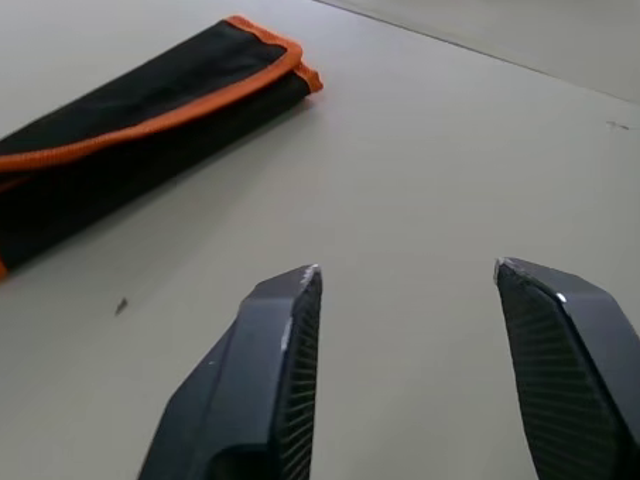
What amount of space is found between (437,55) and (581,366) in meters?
0.25

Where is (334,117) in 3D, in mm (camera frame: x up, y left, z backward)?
(56, -7, -256)

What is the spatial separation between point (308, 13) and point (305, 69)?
0.265 feet

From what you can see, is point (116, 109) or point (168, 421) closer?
point (168, 421)

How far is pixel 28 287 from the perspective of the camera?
0.20m

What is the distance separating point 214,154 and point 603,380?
0.21m

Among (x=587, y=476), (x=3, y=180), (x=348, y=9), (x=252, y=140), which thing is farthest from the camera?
(x=348, y=9)

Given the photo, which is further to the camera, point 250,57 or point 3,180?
point 250,57

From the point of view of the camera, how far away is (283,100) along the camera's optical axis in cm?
25.5

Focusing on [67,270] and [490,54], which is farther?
[490,54]

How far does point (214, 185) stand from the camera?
231 millimetres

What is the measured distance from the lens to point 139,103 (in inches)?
9.51

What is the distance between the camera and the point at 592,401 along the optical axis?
6.0 cm

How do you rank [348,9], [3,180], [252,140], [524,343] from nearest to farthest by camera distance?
[524,343]
[3,180]
[252,140]
[348,9]

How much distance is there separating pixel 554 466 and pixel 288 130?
0.20m

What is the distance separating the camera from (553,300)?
0.237 feet

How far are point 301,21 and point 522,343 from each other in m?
0.28

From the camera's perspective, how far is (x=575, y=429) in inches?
2.51

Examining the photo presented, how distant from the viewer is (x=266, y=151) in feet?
0.80

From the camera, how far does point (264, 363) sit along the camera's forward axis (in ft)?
0.22

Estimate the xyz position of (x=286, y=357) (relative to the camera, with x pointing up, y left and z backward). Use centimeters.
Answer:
(-1.4, 0.4, -6.7)

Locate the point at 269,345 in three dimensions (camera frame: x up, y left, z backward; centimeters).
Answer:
(-1.3, 0.6, -6.9)
